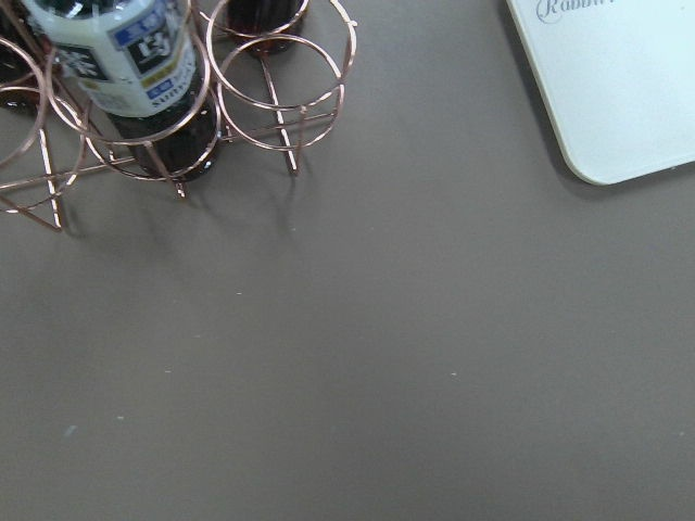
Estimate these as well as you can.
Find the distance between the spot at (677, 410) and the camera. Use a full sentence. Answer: From the lens, the spot at (677, 410) is about 408 mm away.
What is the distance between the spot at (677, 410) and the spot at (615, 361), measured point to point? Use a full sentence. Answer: distance from the spot at (677, 410) to the spot at (615, 361) is roughly 65 mm
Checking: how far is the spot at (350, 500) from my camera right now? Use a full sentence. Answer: From the lens, the spot at (350, 500) is about 358 mm away.
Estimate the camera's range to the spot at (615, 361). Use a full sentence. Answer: The camera is separated from the spot at (615, 361) by 407 mm.
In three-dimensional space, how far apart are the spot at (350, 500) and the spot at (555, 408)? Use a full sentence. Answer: The 3D distance between the spot at (350, 500) and the spot at (555, 408) comes to 173 mm.
